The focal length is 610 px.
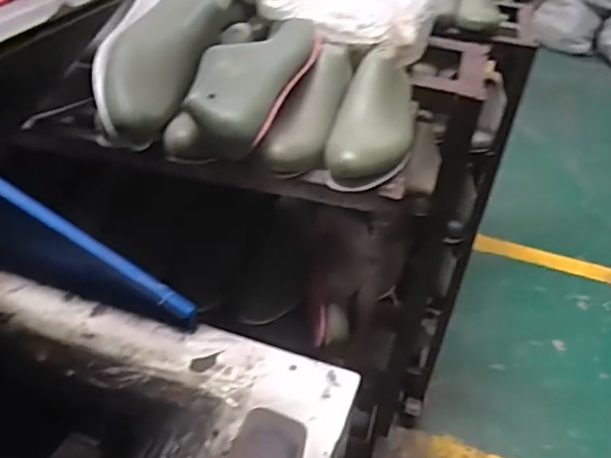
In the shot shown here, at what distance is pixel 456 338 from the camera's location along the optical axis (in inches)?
80.04

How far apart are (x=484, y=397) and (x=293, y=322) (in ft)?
4.091

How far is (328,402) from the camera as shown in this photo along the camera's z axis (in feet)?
2.220

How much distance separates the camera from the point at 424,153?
107.2 cm

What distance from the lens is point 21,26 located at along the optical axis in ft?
1.184

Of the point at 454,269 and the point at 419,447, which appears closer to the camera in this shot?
the point at 454,269

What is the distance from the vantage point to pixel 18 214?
74.4 cm

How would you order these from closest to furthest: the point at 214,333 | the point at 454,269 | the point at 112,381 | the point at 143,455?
the point at 143,455 < the point at 112,381 < the point at 214,333 < the point at 454,269

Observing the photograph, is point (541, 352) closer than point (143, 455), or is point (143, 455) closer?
point (143, 455)

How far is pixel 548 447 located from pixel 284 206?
49.61 inches

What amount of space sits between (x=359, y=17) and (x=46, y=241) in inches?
19.51

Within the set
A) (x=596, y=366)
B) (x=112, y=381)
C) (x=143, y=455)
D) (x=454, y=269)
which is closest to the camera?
(x=143, y=455)

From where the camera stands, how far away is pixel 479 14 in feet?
3.754

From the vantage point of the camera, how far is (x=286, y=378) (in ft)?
2.287

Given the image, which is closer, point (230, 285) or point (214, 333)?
point (214, 333)

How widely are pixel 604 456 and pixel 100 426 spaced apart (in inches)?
60.38

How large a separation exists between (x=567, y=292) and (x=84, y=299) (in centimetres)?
194.0

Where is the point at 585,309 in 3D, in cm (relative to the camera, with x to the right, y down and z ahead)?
(100.3, 28.7, 217.4)

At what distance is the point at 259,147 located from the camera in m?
0.636

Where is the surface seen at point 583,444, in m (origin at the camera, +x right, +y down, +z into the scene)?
(0.789, 0.611, 1.720)

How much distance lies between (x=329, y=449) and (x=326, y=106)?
0.383 m

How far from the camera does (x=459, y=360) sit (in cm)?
196.7

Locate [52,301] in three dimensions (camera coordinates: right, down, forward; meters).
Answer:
(-0.319, 0.091, 0.766)
